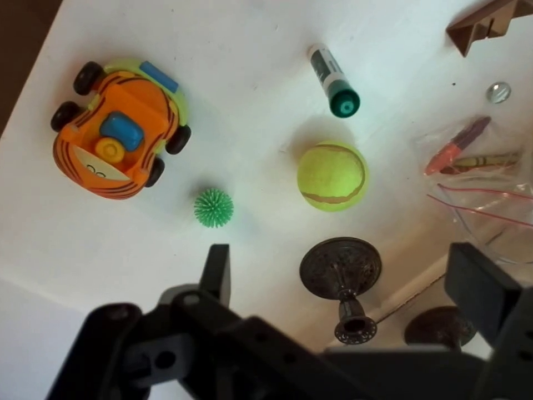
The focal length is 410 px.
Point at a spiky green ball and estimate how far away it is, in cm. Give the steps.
Position in the image: (213, 208)
Opposite edges: (194, 201), (232, 214)
Size in pixels = √((232 − 194)² + (214 − 201)²) = 40 px
Physical size ≈ 3.8 cm
Distance from the camera = focal length × physical size ÷ size in pixels = 410 × 3.8 ÷ 40 = 39.0 cm
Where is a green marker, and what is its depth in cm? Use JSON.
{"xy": [332, 81], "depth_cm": 25.2}
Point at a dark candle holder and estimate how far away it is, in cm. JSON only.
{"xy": [342, 283], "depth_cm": 44.1}
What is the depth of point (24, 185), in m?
0.397
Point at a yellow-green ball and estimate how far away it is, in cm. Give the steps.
Position in the image: (332, 175)
Opposite edges: (296, 176), (368, 176)
Size in pixels = 368 − 296 = 72 px
Physical size ≈ 6.0 cm
Distance from the camera = focal length × physical size ÷ size in pixels = 410 × 6.0 ÷ 72 = 34.2 cm
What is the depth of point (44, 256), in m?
0.449
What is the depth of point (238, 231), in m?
0.436
